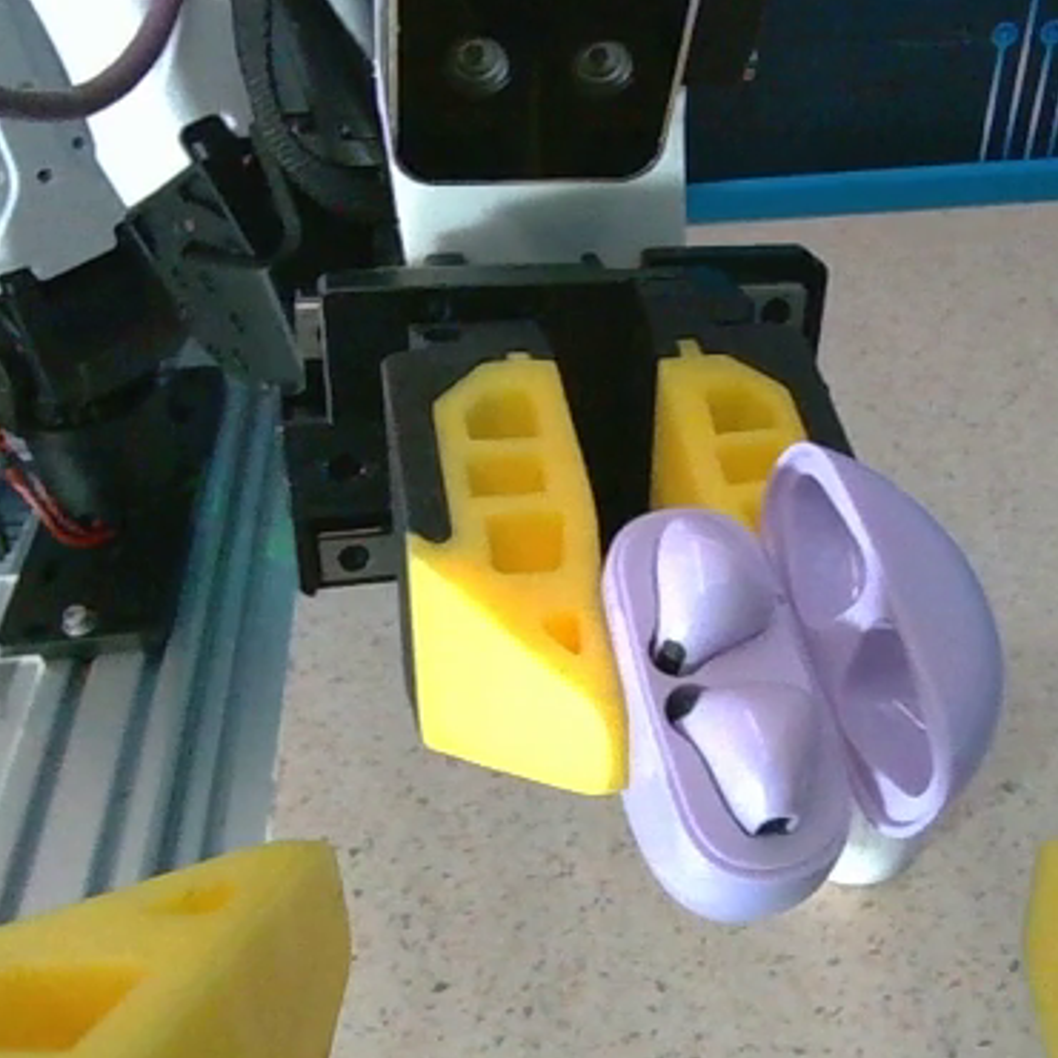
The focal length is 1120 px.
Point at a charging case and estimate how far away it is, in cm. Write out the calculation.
Location: (882, 619)
Edge pixels: (629, 729), (991, 611)
Span in pixels = sqrt((991 - 629)**2 + (729 - 611)**2) = 381 px
Real span ~ 4.3 cm
Depth = focal length * real span / span in pixels = 1120 * 4.3 / 381 = 12.6 cm
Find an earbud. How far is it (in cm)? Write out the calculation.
Location: (716, 596)
Edge pixels: (713, 654), (718, 517)
Span in pixels = sqrt((718 - 713)**2 + (654 - 517)**2) = 137 px
Real span ~ 1.6 cm
Depth = focal length * real span / span in pixels = 1120 * 1.6 / 137 = 13.1 cm
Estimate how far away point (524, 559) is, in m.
0.15
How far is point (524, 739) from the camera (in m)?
0.14
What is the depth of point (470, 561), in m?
0.14
